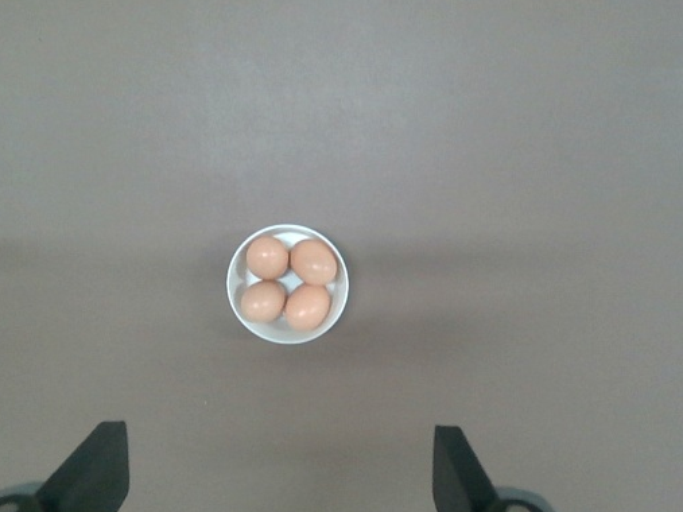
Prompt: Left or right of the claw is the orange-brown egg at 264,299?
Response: left

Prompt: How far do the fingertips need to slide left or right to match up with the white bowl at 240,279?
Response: 2.6 inches left

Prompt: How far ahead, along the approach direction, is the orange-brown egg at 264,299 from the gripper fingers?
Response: roughly 13.7 inches

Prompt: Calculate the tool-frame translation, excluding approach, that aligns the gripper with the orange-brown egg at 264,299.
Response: 1.6 inches left, then 1.2 inches down

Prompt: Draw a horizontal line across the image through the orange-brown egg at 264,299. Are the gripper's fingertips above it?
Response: no

